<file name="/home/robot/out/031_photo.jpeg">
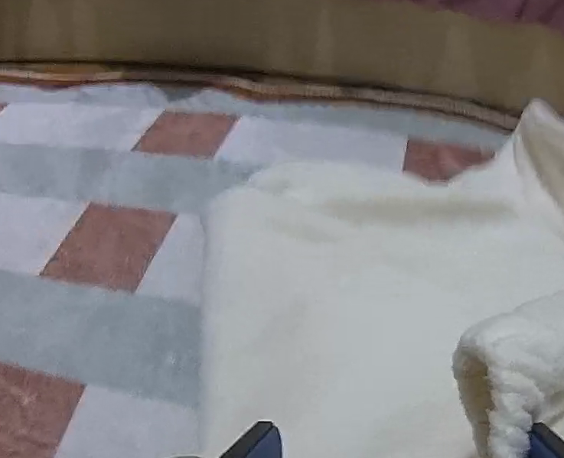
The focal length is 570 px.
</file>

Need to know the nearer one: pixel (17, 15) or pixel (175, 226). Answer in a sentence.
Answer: Pixel (175, 226) is closer to the camera.
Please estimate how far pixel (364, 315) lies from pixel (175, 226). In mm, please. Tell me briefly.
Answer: 148 millimetres or so.
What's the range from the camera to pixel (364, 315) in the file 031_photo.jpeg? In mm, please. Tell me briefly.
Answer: Estimated at 277 millimetres.
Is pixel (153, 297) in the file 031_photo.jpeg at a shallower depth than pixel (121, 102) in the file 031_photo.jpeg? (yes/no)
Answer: yes
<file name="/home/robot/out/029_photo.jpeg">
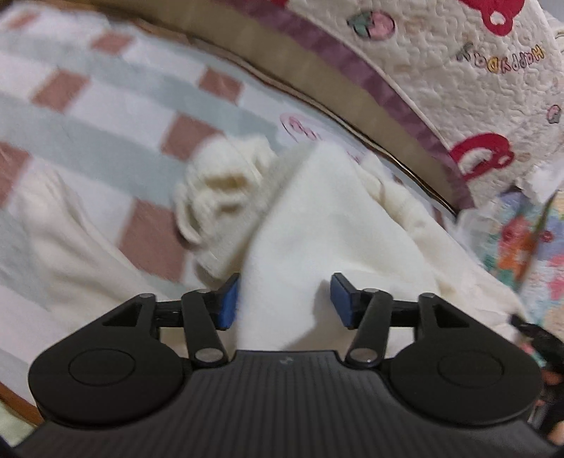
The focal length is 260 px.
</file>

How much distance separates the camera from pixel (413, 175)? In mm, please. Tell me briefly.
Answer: Around 634 millimetres.
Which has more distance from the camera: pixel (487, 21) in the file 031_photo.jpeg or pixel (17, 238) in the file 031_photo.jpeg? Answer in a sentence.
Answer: My answer is pixel (487, 21) in the file 031_photo.jpeg.
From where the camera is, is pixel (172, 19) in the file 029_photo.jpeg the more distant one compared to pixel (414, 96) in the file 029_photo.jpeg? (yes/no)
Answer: no
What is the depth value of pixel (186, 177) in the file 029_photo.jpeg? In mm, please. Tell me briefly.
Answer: Depth: 276 millimetres.
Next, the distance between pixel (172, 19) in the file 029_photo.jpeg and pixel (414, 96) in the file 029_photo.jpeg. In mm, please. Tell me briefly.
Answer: Approximately 496 millimetres.
